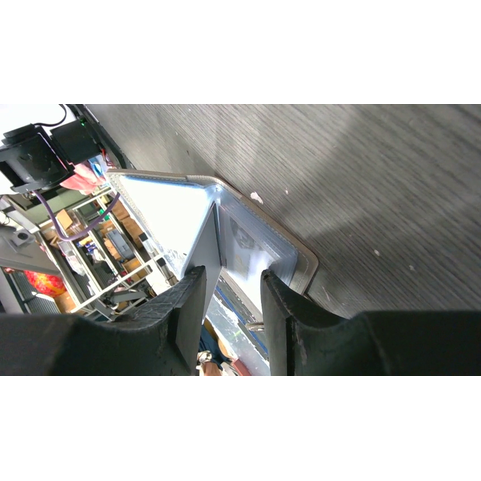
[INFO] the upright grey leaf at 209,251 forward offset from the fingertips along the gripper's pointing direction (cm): 2.2
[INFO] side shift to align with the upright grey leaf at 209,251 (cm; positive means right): -1.7
